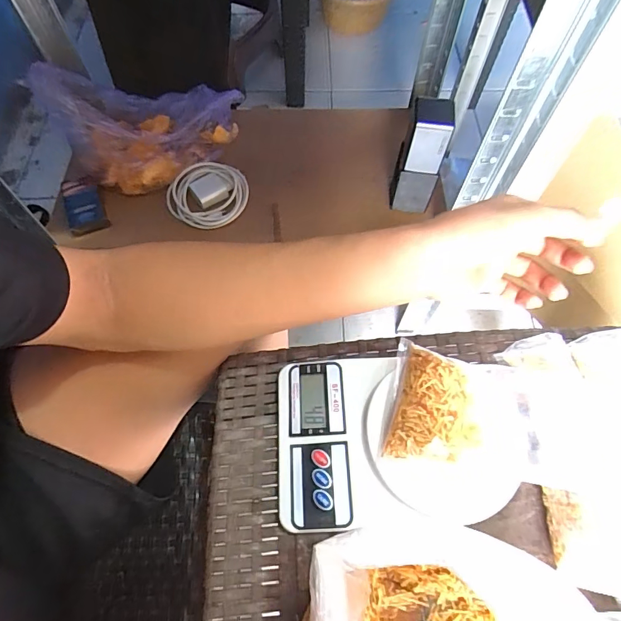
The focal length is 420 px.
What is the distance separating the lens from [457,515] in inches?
11.74

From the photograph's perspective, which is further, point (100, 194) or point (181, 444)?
point (100, 194)

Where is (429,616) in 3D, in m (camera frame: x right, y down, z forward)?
(0.082, 0.210, 0.289)

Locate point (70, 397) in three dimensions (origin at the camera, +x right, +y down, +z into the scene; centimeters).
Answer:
(-19.9, 7.2, 35.0)

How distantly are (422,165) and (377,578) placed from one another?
1.523 feet

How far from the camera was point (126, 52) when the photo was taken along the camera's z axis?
3.803ft

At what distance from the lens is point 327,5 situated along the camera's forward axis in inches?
49.13

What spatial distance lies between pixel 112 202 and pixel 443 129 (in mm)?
482

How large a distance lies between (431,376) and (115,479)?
0.30 meters

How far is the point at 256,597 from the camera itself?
299mm

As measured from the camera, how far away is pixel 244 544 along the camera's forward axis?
1.029ft

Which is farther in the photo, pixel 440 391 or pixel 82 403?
pixel 82 403

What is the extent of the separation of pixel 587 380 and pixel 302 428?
246 mm

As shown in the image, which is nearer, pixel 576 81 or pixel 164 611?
pixel 576 81

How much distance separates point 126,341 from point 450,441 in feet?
0.79

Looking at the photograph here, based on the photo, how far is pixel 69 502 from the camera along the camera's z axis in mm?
367

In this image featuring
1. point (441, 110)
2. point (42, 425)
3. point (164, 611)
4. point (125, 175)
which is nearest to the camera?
point (42, 425)

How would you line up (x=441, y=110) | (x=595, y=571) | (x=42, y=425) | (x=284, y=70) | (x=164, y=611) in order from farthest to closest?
(x=284, y=70) > (x=441, y=110) > (x=164, y=611) > (x=42, y=425) > (x=595, y=571)

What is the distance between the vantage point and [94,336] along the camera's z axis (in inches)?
11.88

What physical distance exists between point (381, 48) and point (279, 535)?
1.60m

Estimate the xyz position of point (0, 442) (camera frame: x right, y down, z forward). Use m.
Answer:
(-0.243, 0.103, 0.331)

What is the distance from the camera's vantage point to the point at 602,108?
14.41 inches

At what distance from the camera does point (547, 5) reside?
0.32 metres
